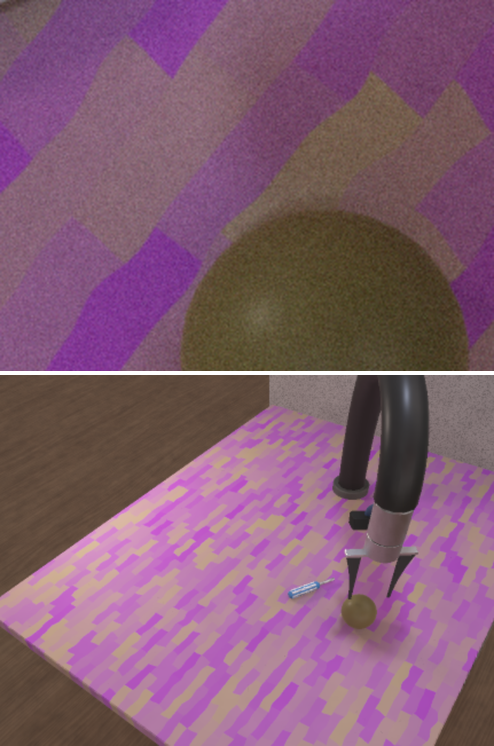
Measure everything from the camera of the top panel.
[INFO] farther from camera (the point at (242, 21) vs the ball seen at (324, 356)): the point at (242, 21)
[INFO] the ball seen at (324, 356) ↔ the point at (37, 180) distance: 11 centimeters
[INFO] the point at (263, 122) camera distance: 19 centimeters
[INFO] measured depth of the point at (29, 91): 19 centimeters
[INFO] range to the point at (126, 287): 20 centimeters
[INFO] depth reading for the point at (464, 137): 18 centimeters
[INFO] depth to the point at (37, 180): 20 centimeters
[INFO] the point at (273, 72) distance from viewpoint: 18 centimeters
